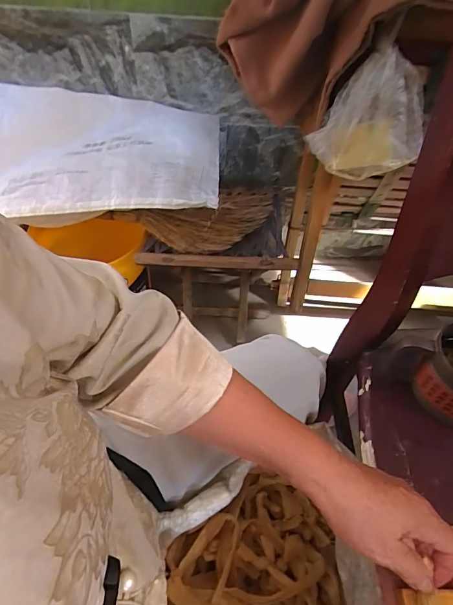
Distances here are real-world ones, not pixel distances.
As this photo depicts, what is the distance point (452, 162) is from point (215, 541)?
0.501 metres

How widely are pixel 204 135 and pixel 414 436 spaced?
650 mm

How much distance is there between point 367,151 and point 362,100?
0.256 feet

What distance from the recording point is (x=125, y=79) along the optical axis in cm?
83.8

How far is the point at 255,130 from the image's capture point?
930mm

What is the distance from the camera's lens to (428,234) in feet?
1.198

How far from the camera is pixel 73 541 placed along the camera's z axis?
0.513 ft

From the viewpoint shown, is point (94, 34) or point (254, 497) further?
point (94, 34)

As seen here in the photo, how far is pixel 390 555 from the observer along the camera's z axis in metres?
0.278

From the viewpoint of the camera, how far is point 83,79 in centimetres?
84.3

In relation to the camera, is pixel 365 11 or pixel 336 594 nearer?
pixel 336 594

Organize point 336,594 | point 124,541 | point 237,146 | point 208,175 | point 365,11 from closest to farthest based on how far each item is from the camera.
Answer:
point 124,541 → point 336,594 → point 365,11 → point 208,175 → point 237,146

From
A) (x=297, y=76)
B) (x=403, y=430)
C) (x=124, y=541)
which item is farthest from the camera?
(x=297, y=76)

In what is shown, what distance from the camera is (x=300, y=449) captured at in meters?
0.287

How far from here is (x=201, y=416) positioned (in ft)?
0.998

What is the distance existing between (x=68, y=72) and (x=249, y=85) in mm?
417

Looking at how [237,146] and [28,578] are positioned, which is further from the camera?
[237,146]

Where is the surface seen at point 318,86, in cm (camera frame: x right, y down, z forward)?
(16.1, -37.9, 68.2)

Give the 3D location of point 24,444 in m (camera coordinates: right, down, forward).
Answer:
(-0.080, 0.056, 0.154)

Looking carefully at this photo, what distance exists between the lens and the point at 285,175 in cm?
100.1

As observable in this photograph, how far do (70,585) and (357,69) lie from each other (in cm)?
69.0

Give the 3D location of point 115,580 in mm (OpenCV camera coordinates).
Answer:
(-67, 168, 235)

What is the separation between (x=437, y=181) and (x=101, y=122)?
28.40 inches
